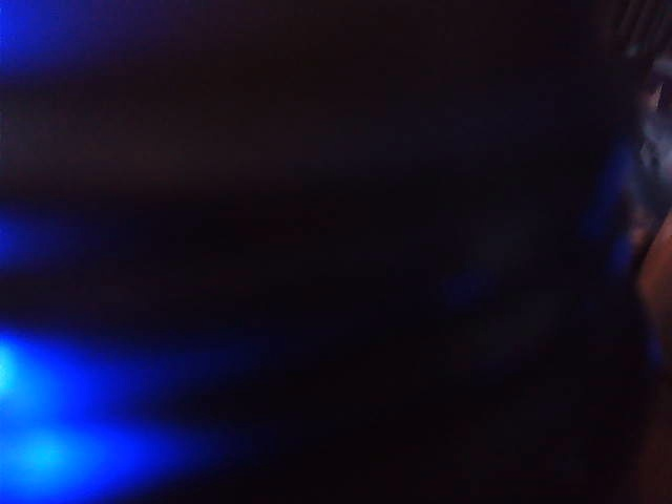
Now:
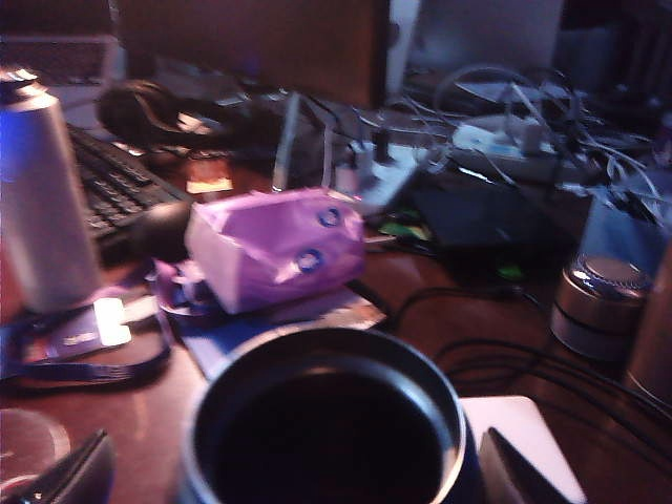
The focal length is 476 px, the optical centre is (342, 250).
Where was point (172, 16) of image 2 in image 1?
out of view
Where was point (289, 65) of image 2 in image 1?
out of view
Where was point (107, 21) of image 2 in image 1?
out of view
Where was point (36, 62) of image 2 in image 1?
out of view
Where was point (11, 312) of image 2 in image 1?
out of view
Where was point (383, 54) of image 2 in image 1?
out of view
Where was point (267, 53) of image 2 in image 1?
out of view
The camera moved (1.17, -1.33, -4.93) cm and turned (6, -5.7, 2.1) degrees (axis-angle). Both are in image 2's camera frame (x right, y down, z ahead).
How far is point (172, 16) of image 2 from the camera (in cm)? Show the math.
Same point in image 1: out of view, so can't triangulate
Depth ~ 78.5 cm
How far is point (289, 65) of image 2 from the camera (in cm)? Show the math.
Same point in image 1: out of view, so can't triangulate
Depth ~ 62.0 cm
